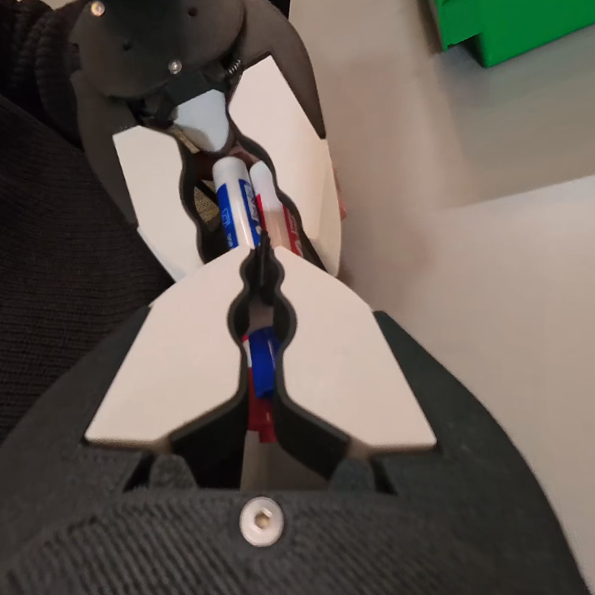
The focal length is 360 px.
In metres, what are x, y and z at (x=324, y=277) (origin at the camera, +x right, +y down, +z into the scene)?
(0.008, -0.007, 0.111)

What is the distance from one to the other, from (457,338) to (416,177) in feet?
0.300

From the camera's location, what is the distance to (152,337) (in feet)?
0.277

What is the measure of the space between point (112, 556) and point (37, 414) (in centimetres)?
3.3

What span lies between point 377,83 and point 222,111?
0.132 m

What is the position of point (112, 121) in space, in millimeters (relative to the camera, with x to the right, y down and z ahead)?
(-79, -75, 143)

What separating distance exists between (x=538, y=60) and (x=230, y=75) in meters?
0.165

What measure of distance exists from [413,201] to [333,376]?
14.4 cm

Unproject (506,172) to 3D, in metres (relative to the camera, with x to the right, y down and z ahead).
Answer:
(0.098, -0.060, 0.177)

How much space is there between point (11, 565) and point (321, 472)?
0.053 m

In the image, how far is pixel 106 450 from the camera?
2.46 inches

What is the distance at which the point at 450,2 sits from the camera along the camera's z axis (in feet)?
0.557

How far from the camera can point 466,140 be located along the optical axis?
194 millimetres

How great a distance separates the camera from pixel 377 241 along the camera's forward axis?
7.66 inches

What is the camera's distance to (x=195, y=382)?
0.247 feet

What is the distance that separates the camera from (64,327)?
217mm

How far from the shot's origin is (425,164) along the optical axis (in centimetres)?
20.0

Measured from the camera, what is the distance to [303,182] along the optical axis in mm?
142
